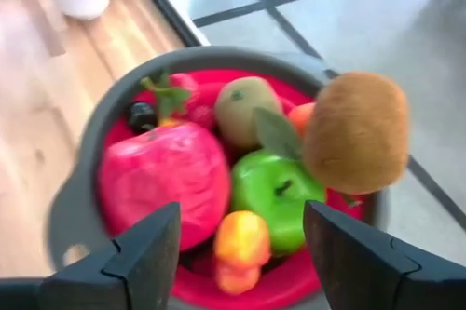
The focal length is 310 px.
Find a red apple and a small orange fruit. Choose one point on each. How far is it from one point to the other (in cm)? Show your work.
Red apple: pixel (164, 181), depth ~ 15.4 cm
Small orange fruit: pixel (240, 244), depth ~ 16.9 cm
Offset in the image plane ~ 5.3 cm
Depth offset = 16.9 - 15.4 = 1.5 cm
Total distance = sqrt(offset in the image plane**2 + depth offset**2) = sqrt(5.3**2 + 1.5**2) = 5.5 cm
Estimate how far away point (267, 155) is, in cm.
20.8
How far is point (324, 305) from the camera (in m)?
0.165
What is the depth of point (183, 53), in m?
0.231
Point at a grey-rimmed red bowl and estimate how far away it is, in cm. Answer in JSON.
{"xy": [91, 178], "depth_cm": 17.8}
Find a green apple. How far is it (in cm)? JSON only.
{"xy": [276, 191], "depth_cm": 20.0}
